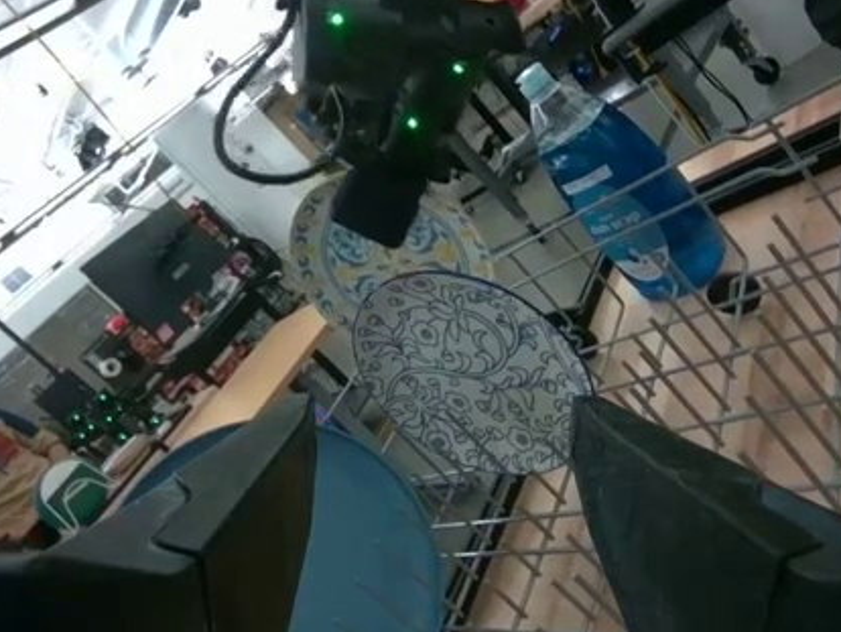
Query: What side-to-side motion aligns the claw with the patterned plate at (472, 370)? Write numbers in words.
Result: Right by two inches.
Query: How far must you still advance to be level with the blue plate at (372, 578)? Write numbers in words.
Result: Twelve inches.
Query: In the camera on the hand, the blue plate at (372, 578) is how much up or down from the gripper center line? Write numbers in words.
Result: Down by thirteen inches.
Query: quick check: the blue plate at (372, 578) left or right of the tool tip
Result: Left.
Query: I need the approach-axis distance from the fingertips to the patterned plate at (472, 370). Write numbers in words.
Result: Sixteen inches.
